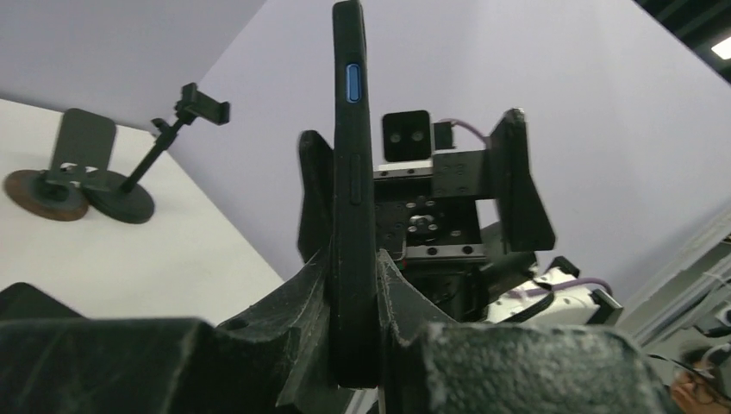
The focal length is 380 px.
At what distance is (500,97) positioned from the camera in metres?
0.79

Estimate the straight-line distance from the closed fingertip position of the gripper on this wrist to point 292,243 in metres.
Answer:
0.72

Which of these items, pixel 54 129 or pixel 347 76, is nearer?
pixel 347 76

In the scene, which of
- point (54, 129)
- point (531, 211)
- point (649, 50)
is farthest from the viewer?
point (649, 50)

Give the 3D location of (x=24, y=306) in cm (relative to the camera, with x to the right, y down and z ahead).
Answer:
(-34.1, 9.4, 36.4)

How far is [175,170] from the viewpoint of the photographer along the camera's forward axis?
2.685 feet

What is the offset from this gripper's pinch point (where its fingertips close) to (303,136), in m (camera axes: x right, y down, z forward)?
(-0.025, -0.049, 0.015)

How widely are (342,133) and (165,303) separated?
0.50 m

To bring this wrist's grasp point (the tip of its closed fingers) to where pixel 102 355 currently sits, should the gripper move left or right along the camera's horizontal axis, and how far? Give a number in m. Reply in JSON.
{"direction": "left", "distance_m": 0.019}

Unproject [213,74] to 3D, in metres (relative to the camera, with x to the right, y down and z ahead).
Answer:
(-0.371, -0.322, 0.876)

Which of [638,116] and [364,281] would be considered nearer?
[364,281]

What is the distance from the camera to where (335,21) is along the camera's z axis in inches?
5.66

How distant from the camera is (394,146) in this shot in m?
0.31

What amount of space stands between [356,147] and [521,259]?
0.727 ft

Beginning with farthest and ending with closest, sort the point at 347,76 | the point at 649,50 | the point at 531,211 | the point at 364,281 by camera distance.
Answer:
the point at 649,50 → the point at 531,211 → the point at 347,76 → the point at 364,281

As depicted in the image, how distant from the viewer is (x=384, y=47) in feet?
2.69

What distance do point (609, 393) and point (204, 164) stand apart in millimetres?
957

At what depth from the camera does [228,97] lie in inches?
34.25

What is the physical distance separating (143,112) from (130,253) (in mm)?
438

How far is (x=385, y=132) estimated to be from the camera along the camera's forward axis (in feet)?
1.01

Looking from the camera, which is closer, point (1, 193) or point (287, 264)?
point (1, 193)

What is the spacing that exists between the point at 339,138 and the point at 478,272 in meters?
0.21

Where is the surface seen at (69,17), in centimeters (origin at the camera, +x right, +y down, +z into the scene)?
(-47.1, -30.2, 57.8)

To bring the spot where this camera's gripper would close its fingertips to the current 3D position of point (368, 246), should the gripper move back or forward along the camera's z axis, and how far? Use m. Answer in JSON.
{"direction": "back", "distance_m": 0.044}

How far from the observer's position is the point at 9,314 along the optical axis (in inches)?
13.78

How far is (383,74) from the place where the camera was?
82.2 centimetres

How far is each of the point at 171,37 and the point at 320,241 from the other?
0.75 m
